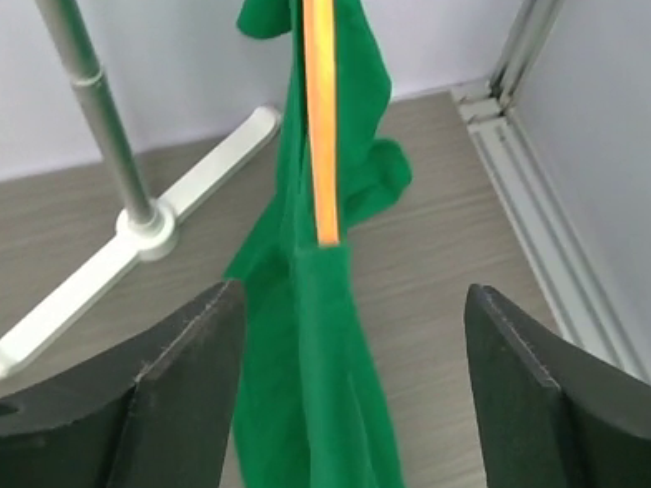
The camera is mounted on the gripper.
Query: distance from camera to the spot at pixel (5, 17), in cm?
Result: Looks like 52.7 centimeters.
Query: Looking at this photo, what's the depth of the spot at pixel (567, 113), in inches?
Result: Somewhere near 27.8 inches.
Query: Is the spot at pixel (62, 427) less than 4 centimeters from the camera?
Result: no
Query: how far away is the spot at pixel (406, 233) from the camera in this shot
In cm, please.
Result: Around 69.0 centimeters.
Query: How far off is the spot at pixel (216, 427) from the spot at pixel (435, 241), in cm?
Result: I get 57.7 centimeters.
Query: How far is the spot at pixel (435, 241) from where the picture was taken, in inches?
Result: 27.0 inches.
